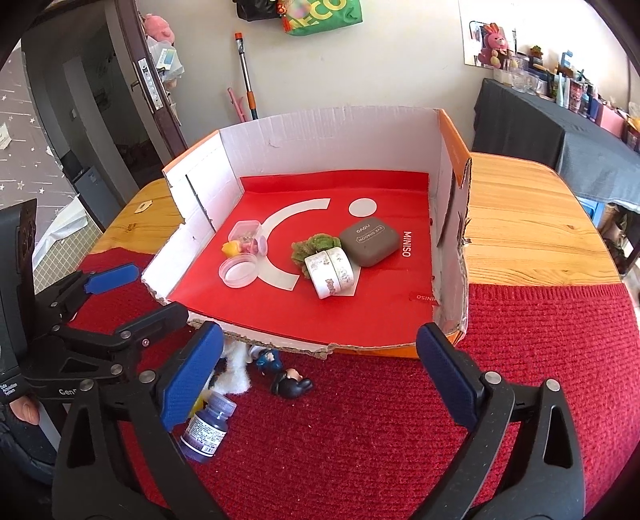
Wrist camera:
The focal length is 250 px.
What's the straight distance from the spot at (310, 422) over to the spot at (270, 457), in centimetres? Approximately 4.1 centimetres.
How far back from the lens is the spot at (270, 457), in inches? Approximately 5.0 inches.
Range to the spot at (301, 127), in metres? Approximately 0.266 metres.
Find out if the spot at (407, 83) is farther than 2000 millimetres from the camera No.
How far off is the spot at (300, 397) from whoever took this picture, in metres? Approximately 0.157 metres.
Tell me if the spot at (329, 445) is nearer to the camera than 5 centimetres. No.
